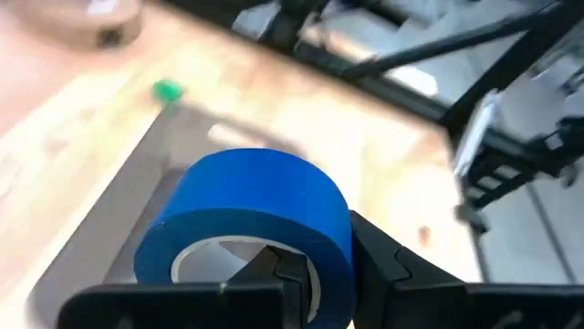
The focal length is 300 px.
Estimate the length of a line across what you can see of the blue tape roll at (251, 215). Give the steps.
True size ~ 5.1 cm
Opposite edges: (166, 205), (351, 255)
Size in pixels = sqrt((351 - 166)**2 + (255 - 205)**2) = 192 px
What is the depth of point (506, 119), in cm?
278.4
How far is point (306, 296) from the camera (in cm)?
6.7
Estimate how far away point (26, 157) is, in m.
0.272
